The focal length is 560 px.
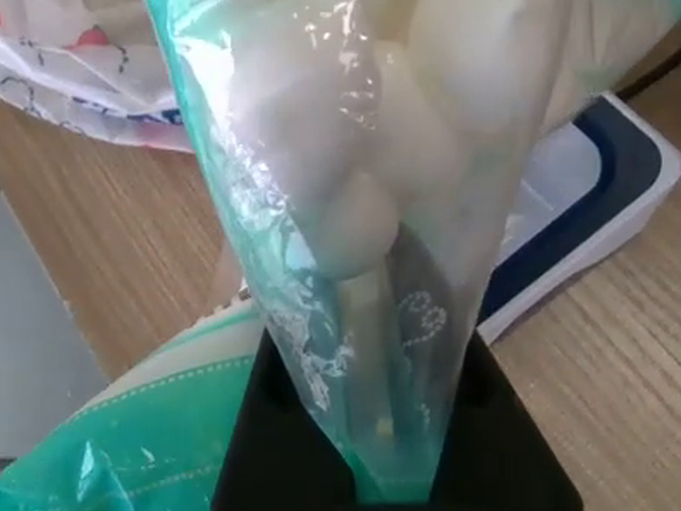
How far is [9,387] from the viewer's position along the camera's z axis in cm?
114.5

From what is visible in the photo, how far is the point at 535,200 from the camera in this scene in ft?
0.596

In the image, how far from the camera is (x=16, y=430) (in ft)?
3.665

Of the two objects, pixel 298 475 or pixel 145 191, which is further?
pixel 145 191

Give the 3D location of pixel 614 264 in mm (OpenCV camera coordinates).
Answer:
(113, 4, 239)

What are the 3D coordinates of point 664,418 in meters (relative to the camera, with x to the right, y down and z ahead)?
(0.124, 0.063, 0.223)

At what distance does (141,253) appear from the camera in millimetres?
292

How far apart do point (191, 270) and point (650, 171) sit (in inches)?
8.02

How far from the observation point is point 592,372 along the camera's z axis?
23.1cm

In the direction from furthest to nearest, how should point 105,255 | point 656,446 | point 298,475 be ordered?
point 105,255
point 656,446
point 298,475

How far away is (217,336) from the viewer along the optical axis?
0.343 ft

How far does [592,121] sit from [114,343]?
9.29 inches

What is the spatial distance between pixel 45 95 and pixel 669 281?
324 millimetres

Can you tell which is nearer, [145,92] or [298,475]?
[298,475]

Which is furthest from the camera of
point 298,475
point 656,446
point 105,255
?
point 105,255

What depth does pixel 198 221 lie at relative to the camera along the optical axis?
0.291 m

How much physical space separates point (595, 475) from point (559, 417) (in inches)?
0.96

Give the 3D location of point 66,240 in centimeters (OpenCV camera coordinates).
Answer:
(-15.3, -0.9, 30.5)

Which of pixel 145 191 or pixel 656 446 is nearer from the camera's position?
pixel 656 446

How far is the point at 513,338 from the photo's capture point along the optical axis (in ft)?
0.787

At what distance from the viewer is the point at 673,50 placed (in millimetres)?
253

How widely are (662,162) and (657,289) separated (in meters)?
0.079

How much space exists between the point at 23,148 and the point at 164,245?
121 mm
